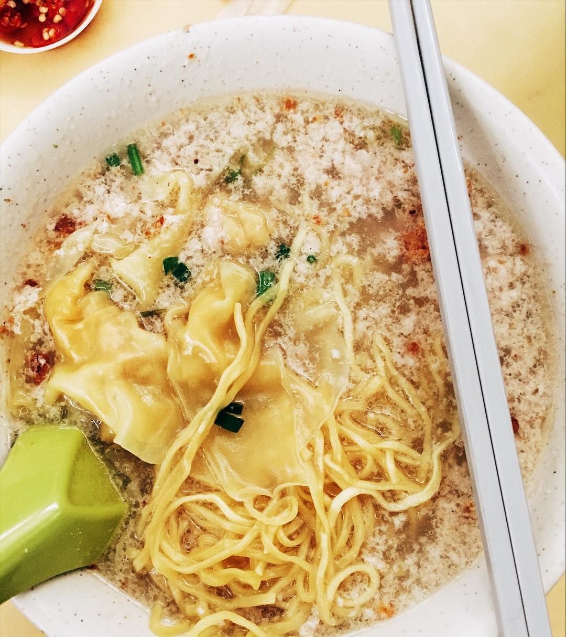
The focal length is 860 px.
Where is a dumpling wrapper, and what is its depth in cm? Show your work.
Position in the image: (110, 367)
Opposite edges: (59, 280), (164, 453)
Size in pixels = √((164 - 59)² + (453 - 280)²) = 202 px
Physical size ≈ 6.3 cm
Distance = focal length × physical size / size in pixels = 860 × 6.3 / 202 = 26.8 cm
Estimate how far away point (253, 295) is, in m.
0.277
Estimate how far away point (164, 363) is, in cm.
27.3
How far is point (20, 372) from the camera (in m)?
0.272
